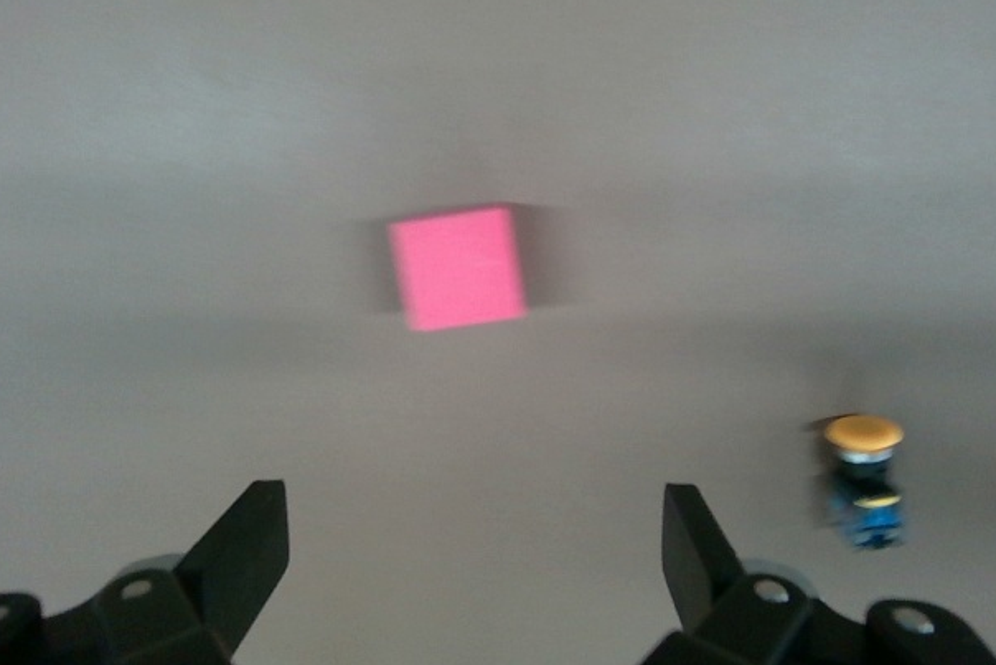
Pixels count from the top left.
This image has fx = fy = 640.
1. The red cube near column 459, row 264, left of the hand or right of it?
Confirmed: left.
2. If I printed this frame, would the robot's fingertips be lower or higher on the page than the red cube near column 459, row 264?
In the frame, the robot's fingertips appear lower than the red cube near column 459, row 264.
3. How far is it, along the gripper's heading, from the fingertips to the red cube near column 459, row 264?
Close to 7.0 inches.
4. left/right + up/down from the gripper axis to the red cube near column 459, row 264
The gripper should go 0.7 inches left and 2.1 inches up.
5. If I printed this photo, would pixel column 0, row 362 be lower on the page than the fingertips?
No.
